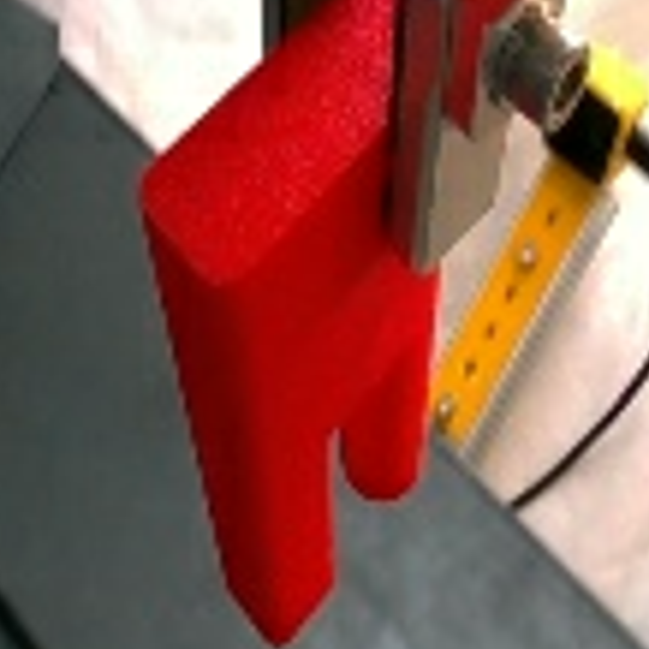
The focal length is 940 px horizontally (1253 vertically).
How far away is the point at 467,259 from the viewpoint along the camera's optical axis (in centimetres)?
59.0

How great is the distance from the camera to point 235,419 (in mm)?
145

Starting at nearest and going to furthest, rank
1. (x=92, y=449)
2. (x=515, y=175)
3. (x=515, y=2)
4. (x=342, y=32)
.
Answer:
(x=515, y=2), (x=342, y=32), (x=92, y=449), (x=515, y=175)

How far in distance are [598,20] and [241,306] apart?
0.49 metres

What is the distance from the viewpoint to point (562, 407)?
558 millimetres

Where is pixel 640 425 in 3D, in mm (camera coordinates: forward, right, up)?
(533, 180, -43)

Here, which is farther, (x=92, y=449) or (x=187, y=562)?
(x=92, y=449)

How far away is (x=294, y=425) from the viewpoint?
0.15 metres

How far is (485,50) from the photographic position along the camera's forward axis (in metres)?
0.12

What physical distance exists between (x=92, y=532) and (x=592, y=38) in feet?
1.19

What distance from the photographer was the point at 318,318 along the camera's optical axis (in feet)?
0.47

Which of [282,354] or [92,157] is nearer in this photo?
[282,354]

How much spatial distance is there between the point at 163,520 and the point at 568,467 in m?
0.24

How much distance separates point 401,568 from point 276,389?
0.31 m

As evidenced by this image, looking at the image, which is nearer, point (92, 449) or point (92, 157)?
point (92, 449)

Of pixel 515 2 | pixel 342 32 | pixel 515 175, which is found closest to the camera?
pixel 515 2

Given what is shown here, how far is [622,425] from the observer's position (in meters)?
0.54

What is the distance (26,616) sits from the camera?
0.41m

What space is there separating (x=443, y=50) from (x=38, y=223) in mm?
456

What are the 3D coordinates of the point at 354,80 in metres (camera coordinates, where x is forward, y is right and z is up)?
(0.136, 0.004, 0.027)

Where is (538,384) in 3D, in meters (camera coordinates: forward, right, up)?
(0.566, 0.130, -0.027)

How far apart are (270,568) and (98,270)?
0.37 meters

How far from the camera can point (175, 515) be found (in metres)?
0.45
